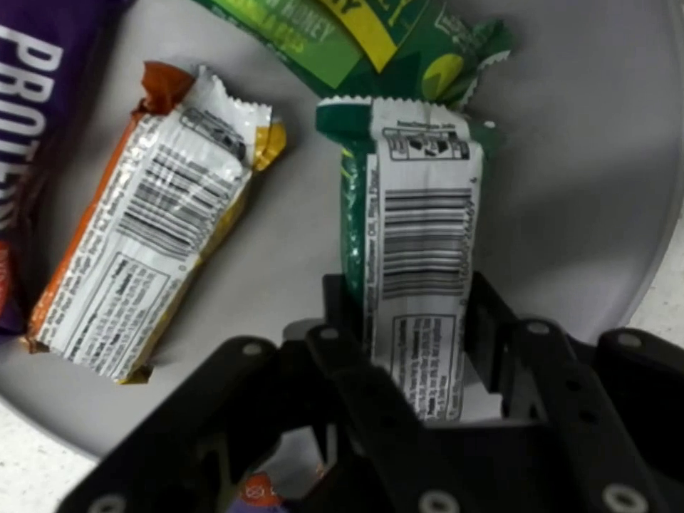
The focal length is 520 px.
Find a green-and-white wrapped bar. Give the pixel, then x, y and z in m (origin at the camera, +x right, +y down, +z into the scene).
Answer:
(426,243), at (0.023, -0.004, 0.146)

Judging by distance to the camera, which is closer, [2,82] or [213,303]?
[2,82]

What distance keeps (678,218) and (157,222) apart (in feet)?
0.625

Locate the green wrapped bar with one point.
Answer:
(311, 35)

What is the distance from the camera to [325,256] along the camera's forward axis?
0.195 meters

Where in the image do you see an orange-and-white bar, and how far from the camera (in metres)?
(147, 234), 0.155 metres

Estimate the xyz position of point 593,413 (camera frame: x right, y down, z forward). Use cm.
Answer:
(4.2, 2.6, 9.0)

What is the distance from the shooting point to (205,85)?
156 mm

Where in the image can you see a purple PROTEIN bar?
(6,135)

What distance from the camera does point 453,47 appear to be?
0.144 meters

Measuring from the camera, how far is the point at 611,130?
17.7cm

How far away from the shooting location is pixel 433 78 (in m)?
0.147

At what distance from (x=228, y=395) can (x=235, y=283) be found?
9.8 cm

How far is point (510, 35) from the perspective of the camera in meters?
0.159

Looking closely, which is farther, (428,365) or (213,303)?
(213,303)

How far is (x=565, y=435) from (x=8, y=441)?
0.243 m

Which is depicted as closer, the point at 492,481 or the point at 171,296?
the point at 492,481

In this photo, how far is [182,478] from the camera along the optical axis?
8.2 cm

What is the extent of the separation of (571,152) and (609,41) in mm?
36

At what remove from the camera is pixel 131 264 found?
0.159m

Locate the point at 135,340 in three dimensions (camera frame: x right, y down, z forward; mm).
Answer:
(-71, 29, 175)
